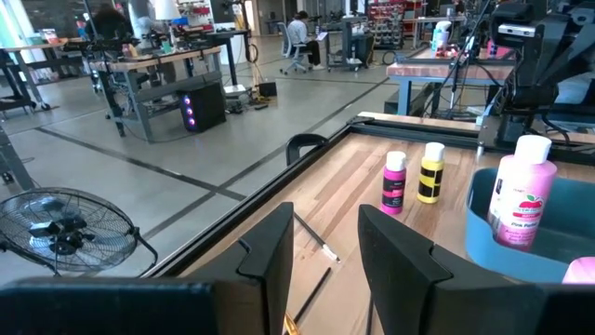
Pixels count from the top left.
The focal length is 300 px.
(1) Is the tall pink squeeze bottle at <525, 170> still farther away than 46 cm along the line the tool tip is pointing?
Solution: no
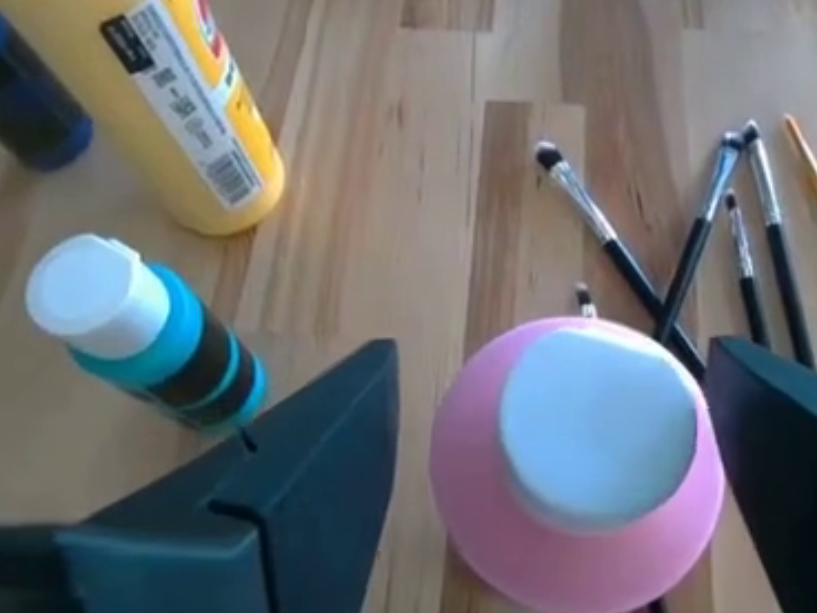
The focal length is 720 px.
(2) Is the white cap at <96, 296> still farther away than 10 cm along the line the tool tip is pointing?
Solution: no
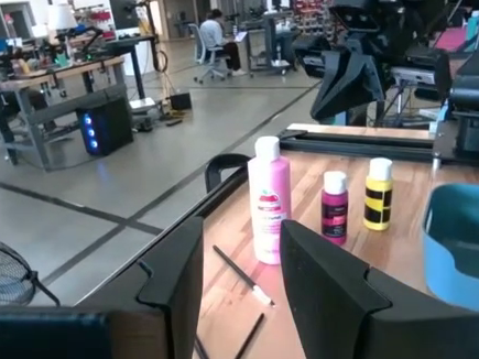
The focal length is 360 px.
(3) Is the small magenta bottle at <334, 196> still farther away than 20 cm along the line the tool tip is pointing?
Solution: yes
